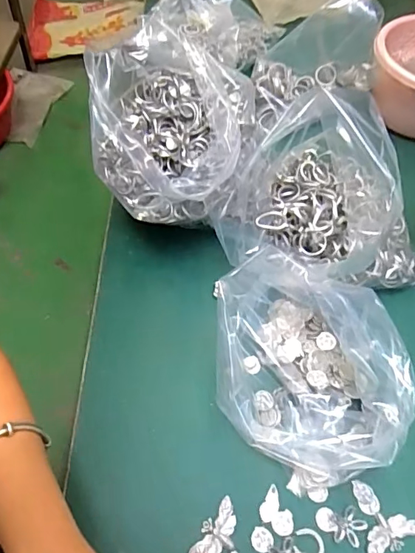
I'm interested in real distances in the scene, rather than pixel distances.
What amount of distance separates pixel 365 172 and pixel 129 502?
36.8 cm

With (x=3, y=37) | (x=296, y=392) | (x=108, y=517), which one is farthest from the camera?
(x=3, y=37)

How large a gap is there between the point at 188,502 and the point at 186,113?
30.9 centimetres

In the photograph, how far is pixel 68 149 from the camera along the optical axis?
1511mm

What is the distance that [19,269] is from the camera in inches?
50.67

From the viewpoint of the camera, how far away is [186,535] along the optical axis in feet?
1.104

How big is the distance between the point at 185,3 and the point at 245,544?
0.596 meters

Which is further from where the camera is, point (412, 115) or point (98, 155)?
point (412, 115)

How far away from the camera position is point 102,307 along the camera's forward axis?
434 millimetres

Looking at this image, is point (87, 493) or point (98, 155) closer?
point (87, 493)

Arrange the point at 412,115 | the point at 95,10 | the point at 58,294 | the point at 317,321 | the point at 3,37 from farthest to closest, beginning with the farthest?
the point at 95,10
the point at 3,37
the point at 58,294
the point at 412,115
the point at 317,321

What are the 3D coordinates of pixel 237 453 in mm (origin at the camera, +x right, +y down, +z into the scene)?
(21, 137, 374)

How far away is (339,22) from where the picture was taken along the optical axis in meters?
0.544

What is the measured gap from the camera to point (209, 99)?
0.415 meters

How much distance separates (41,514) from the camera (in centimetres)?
23.7

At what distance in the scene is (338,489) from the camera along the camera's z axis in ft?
1.213

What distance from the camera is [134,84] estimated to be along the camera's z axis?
40.2cm

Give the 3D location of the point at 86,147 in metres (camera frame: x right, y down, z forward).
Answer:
(-0.405, -0.425, 1.531)

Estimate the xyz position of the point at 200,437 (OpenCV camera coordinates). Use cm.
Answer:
(-0.8, 12.8, 38.0)

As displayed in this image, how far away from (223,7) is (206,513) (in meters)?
0.575

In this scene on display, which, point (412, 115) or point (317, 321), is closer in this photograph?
point (317, 321)

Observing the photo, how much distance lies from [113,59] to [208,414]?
301 millimetres

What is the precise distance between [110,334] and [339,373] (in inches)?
7.68
